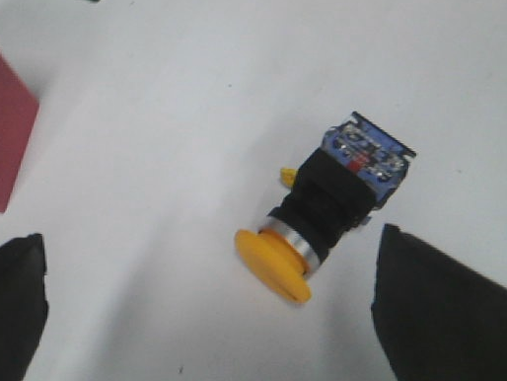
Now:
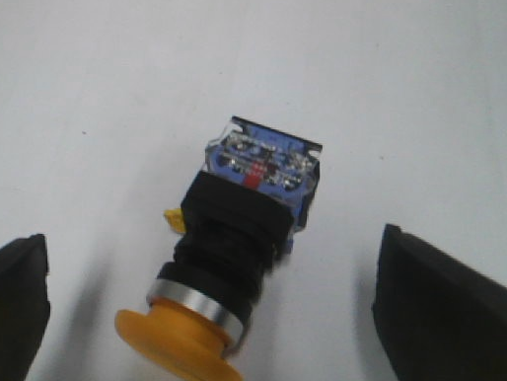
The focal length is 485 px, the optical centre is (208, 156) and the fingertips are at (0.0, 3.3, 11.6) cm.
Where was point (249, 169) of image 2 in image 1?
[355, 156]
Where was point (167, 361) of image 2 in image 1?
[262, 270]
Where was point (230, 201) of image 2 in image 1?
[334, 177]
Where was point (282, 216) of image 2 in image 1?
[369, 198]
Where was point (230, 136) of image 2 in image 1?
[347, 126]
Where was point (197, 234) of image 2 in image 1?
[304, 193]
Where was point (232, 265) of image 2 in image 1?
[323, 221]
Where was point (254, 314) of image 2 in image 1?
[330, 258]
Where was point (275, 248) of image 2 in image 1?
[357, 219]
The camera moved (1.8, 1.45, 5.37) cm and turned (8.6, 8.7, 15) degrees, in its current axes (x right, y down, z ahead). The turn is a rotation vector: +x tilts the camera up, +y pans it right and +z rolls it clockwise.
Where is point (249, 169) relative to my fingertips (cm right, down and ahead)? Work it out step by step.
Match in image 1: (355, 156)
Lens distortion: small
With the camera's turn undone = (355, 156) rotated by (-8.6, -8.7, -15) degrees = (283, 200)
Shift in x = 283 − 249 = 34 px
Pixels from centre = 283 − 208 = 75 px
Depth = (focal length × move right − pixels from centre × move ahead) ÷ shift = (485 × 1.8 − 75 × 5.37) ÷ 34 = (873 − 402.75) ÷ 34 = 470.25 ÷ 34 = 13.8 cm
Right of the camera = (x − centre x) × depth ÷ focal length = (249 − 208) × 13.8 ÷ 485 = 1.2 cm
Down from the camera = (y − centre y) × depth ÷ focal length = (169 − 156) × 13.8 ÷ 485 = 0.4 cm
From the fingertips = (right, down, depth) − fingertips = (1.2, 0.4, 13.8) − (0.0, 3.3, 11.6) = (1.2, -2.9, 2.2) cm
Between the fingers? no
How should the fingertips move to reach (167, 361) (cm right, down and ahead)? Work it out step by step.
Match in image 1: (262, 270)
Lens distortion: small
With the camera's turn undone = (262, 270) rotated by (-8.6, -8.7, -15) degrees = (228, 339)
Shift in x = 228 − 167 = 61 px
Pixels from centre = 228 − 208 = 20 px
Depth = (focal length × move right − pixels from centre × move ahead) ÷ shift = (485 × 1.8 − 20 × 5.37) ÷ 61 = (873 − 107.4) ÷ 61 = 765.6 ÷ 61 = 12.6 cm
Right of the camera = (x − centre x) × depth ÷ focal length = (167 − 208) × 12.6 ÷ 485 = -1.1 cm
Down from the camera = (y − centre y) × depth ÷ focal length = (361 − 156) × 12.6 ÷ 485 = 5.3 cm
From the fingertips = (right, down, depth) − fingertips = (-1.1, 5.3, 12.6) − (0.0, 3.3, 11.6) = (-1.1, 2.0, 1.0) cm
Between the fingers? no
